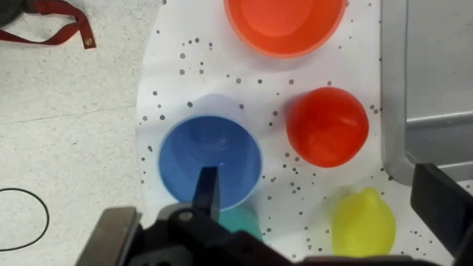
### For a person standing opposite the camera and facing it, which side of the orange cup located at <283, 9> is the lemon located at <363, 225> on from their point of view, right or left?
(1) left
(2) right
1

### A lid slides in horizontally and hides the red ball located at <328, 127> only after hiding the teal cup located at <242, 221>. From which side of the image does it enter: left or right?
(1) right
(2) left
2

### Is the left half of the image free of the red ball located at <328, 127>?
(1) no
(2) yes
2

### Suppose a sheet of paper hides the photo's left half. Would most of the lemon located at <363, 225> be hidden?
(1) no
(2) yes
1

